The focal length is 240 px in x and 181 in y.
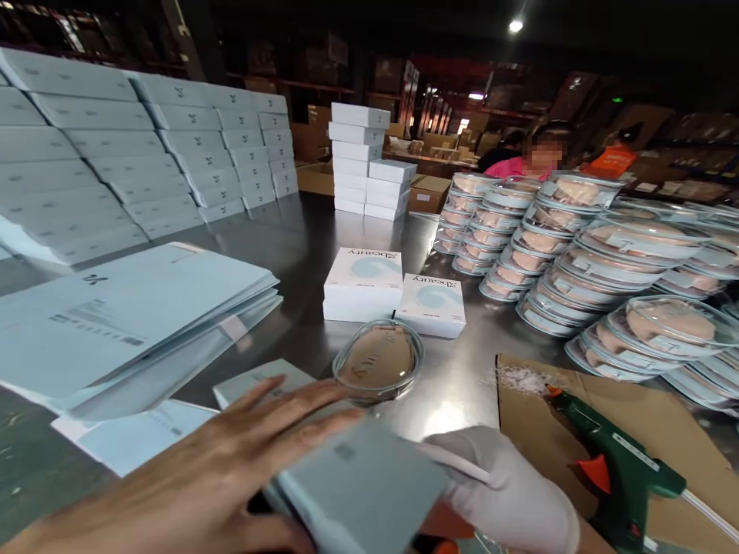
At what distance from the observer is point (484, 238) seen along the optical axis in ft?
2.03

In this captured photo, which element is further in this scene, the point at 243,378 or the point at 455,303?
the point at 455,303

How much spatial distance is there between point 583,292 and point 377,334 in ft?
1.32

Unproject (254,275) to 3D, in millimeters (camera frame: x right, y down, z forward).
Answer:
(-204, -4, 472)

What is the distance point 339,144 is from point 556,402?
1.13 m

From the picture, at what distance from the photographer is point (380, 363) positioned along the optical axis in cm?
37.2

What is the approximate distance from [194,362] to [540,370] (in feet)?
1.93

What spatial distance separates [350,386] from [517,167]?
143.5cm

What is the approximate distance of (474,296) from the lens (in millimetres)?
736

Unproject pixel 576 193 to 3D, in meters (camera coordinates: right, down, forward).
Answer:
(0.352, -0.189, 0.375)

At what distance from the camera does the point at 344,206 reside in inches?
44.16

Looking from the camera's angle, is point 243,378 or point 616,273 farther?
point 616,273

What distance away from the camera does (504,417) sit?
1.137ft

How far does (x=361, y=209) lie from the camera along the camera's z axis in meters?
1.10

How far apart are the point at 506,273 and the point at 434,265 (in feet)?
1.14

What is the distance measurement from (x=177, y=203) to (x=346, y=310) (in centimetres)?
72.4

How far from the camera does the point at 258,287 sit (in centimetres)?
46.9

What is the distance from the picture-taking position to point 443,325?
45.2 cm

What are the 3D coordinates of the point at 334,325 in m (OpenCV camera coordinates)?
(-0.072, 0.135, 0.526)

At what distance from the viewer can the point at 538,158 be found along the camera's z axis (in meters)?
1.08
